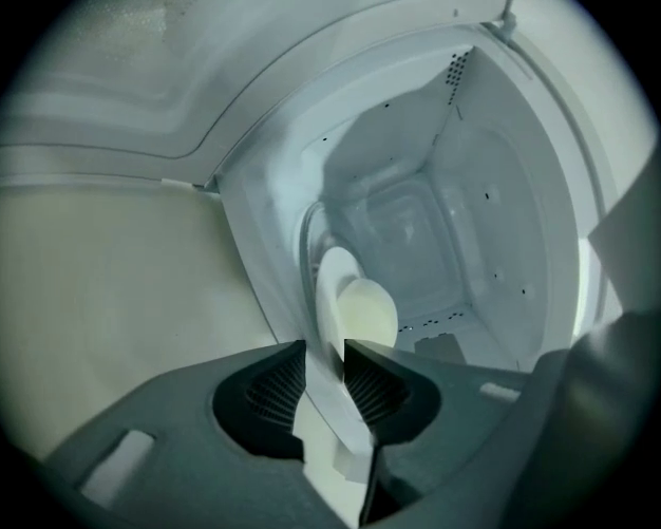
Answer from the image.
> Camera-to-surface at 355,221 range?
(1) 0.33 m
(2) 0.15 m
(1) 0.33 m
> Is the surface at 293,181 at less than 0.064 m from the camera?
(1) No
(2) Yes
(1) No
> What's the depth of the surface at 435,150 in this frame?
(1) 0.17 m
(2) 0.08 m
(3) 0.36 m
(1) 0.17 m
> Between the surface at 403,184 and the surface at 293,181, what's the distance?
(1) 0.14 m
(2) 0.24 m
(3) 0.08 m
(2) 0.24 m
